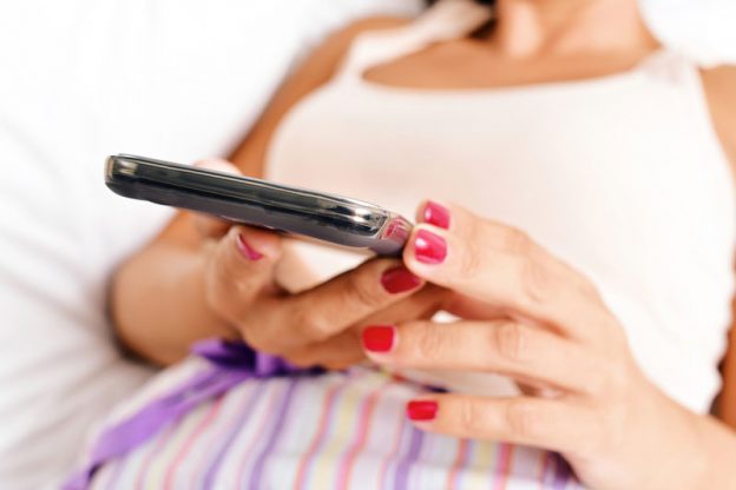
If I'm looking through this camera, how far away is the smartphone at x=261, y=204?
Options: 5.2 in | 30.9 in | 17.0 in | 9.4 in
17.0 in
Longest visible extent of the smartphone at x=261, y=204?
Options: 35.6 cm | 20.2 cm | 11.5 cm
11.5 cm
